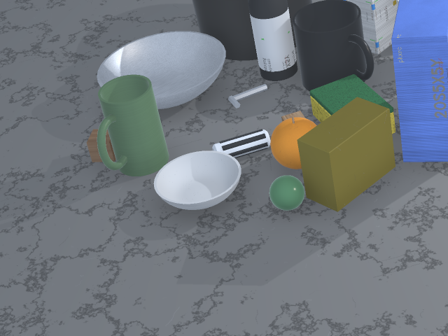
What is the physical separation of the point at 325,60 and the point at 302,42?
1.50 inches

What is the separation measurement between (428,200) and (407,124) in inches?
3.64

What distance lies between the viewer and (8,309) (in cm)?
119.8

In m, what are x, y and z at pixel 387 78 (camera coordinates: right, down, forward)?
(0.213, -0.117, 1.447)

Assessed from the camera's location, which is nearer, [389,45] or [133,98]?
[133,98]

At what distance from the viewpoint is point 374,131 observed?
1.235m

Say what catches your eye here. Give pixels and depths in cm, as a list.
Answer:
- hex key (246, 94): 146.3 cm
- ball (287, 192): 122.9 cm

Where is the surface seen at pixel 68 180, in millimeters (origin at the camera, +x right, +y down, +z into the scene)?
(-192, 16, 1380)

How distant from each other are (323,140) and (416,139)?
0.125m

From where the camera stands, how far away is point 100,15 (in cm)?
174.1

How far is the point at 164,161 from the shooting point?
137.0cm

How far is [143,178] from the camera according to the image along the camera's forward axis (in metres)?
1.356

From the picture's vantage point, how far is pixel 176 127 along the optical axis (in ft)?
4.715

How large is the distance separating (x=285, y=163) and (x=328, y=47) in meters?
0.187

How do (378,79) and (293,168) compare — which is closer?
(293,168)

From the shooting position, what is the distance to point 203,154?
133.1cm

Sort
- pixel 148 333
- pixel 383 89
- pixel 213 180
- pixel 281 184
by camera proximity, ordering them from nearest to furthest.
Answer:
pixel 148 333, pixel 281 184, pixel 213 180, pixel 383 89

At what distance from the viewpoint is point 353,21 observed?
1449mm
